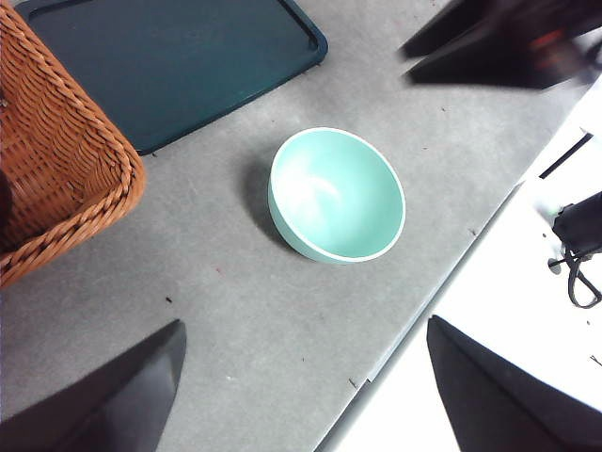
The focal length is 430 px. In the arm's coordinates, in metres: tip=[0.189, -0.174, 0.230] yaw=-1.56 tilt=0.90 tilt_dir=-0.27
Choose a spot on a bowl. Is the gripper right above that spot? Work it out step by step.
Bowl: pixel (337, 194)
Going straight down, the gripper lands at: (211, 405)
Offset right in the picture ≈ 0.100 m
Offset up in the picture ≈ 0.191 m
Picture right, in the arm's axes = (cos(yaw), sin(yaw)) = (cos(-1.56), sin(-1.56)) = (0.011, -1.000)
Picture up, in the arm's axes = (-sin(yaw), cos(yaw)) = (1.000, 0.011)
Move = offset right · picture right + offset up · picture up = 0.100 · (0.011, -1.000) + 0.191 · (1.000, 0.011) = (0.192, -0.098) m
New position = tip + move = (0.189, -0.174) + (0.192, -0.098) = (0.381, -0.272) m
Length of the move = √(0.192² + (-0.098)²) = 0.216 m
Lined up (within 0.02 m)? 0.216 ≥ 0.02, so no
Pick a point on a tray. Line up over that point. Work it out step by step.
Tray: pixel (169, 65)
Going straight down, the gripper lands at: (211, 405)
Offset right in the picture ≈ -0.070 m
Offset up in the picture ≈ 0.283 m
Picture right, in the arm's axes = (cos(yaw), sin(yaw)) = (cos(-1.56), sin(-1.56)) = (0.011, -1.000)
Picture up, in the arm's axes = (-sin(yaw), cos(yaw)) = (1.000, 0.011)
Move = offset right · picture right + offset up · picture up = -0.070 · (0.011, -1.000) + 0.283 · (1.000, 0.011) = (0.282, 0.073) m
New position = tip + move = (0.189, -0.174) + (0.282, 0.073) = (0.471, -0.101) m
Length of the move = √(0.282² + 0.073²) = 0.291 m
Lined up before the move (within 0.02 m)? 0.291 ≥ 0.02, so no
